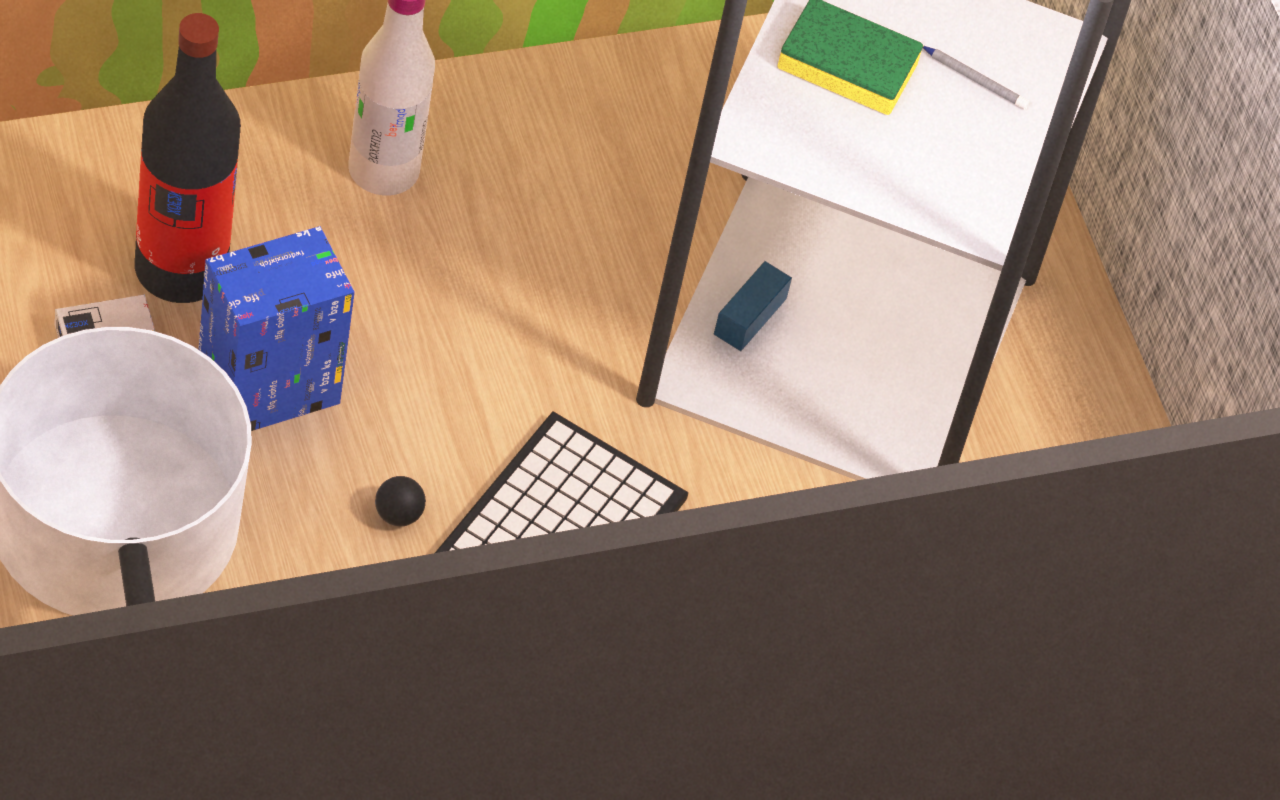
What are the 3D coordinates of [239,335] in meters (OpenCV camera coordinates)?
(-0.307, -0.050, 3.359)

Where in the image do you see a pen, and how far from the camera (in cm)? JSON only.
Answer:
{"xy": [977, 77], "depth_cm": 335.4}

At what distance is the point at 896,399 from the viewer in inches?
140.56

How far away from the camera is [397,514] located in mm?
3417

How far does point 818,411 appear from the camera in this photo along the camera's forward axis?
3.553 meters

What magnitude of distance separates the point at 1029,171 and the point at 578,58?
1.852 feet

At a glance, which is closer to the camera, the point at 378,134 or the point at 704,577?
the point at 704,577

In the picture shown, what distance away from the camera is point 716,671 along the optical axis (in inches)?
118.05

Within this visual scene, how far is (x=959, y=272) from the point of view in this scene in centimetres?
365.5

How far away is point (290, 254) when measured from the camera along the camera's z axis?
11.133 ft

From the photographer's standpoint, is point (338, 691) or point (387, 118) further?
point (387, 118)

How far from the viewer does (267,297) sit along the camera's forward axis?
11.046ft

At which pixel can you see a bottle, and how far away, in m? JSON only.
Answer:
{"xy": [187, 170], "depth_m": 3.400}

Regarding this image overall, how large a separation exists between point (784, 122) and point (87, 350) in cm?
57.0

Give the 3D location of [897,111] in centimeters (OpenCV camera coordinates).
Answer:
(19.6, -22.0, 333.3)

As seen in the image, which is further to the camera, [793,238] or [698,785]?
[793,238]

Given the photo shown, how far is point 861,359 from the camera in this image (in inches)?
141.30

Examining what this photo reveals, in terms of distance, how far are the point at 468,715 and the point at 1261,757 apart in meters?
0.722

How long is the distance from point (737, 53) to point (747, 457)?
1.388 ft
